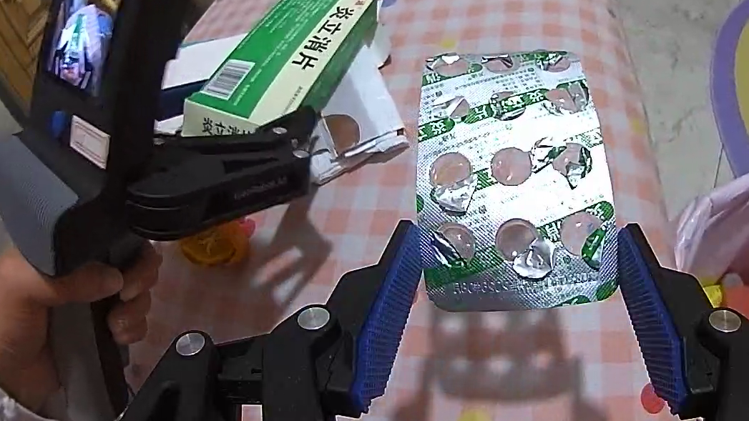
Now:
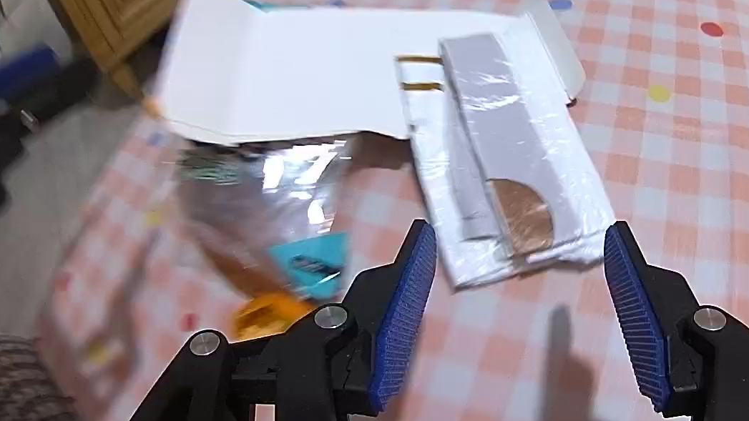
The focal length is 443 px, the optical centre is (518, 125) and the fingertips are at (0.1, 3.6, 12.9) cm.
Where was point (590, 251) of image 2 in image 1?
[384, 144]
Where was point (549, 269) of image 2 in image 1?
[365, 164]
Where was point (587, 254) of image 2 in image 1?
[383, 146]
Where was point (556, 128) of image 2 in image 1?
[366, 79]
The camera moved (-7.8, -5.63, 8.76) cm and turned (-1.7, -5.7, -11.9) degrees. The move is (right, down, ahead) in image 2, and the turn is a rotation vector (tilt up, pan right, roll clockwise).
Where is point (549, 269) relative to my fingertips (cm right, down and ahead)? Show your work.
Match in image 1: (365, 164)
Lens distortion: small
With the camera's turn undone = (365, 164) rotated by (1.7, 5.7, 11.9) degrees = (409, 123)
Parallax in y = 123 − 269 = -146 px
Pixels from centre = 123 − 125 = -2 px
Depth = (focal length × move down − pixels from centre × move ahead) ÷ parallax = (443 × (-5.63) − (-2) × 8.76) ÷ (-146) = (-2494.09 − (-17.52)) ÷ (-146) = -2476.57 ÷ (-146) = 17.0 cm
Right of the camera ≈ 1.2 cm
Down from the camera ≈ 5.7 cm
From the fingertips = (right, down, depth) − fingertips = (1.2, 5.7, 17.0) − (0.1, 3.6, 12.9) = (1.1, 2.1, 4.1) cm
Between the fingers? no
